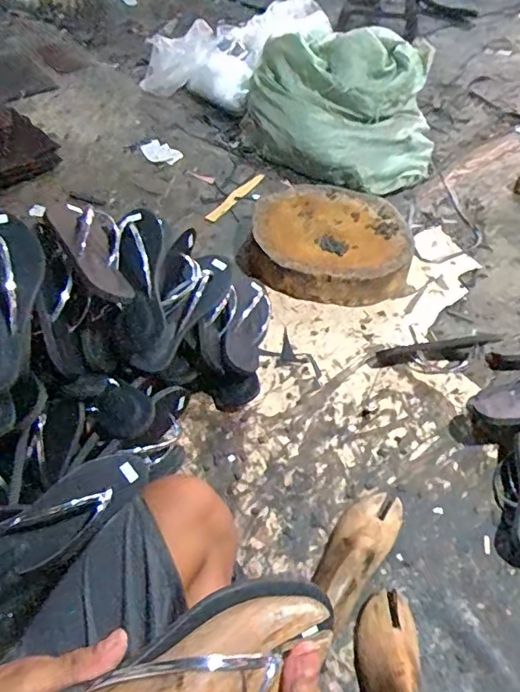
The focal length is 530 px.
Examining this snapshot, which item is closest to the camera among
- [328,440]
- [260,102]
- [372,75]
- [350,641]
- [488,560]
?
[350,641]

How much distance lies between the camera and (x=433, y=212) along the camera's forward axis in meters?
1.352

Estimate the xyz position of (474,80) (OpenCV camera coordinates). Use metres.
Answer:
(0.789, -0.978, 1.958)

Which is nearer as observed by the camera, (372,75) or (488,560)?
(488,560)

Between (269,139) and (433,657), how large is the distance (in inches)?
50.75

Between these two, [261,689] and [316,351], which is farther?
[316,351]

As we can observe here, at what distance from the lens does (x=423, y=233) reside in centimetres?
128.8

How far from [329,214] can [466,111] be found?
0.944 metres

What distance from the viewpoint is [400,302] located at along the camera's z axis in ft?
3.771

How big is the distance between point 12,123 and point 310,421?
116.9 cm

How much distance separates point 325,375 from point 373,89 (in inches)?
33.30

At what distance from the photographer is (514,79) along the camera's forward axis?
6.431 feet

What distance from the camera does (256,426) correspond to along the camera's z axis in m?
0.928

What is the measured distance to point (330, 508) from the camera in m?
0.832

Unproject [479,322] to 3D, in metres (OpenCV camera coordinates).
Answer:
(0.467, -0.050, 1.130)

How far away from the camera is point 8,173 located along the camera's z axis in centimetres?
138.9

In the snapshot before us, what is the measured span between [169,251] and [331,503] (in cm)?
47.3

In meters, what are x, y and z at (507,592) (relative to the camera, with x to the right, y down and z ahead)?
(0.358, 0.358, 0.771)

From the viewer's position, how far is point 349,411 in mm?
955

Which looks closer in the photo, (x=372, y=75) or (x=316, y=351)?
(x=316, y=351)

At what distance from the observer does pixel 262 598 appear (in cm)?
37.3

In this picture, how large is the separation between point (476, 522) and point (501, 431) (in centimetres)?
17.1

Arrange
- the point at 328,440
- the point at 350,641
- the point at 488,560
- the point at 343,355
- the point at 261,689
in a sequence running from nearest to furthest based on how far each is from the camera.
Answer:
the point at 261,689 < the point at 350,641 < the point at 488,560 < the point at 328,440 < the point at 343,355
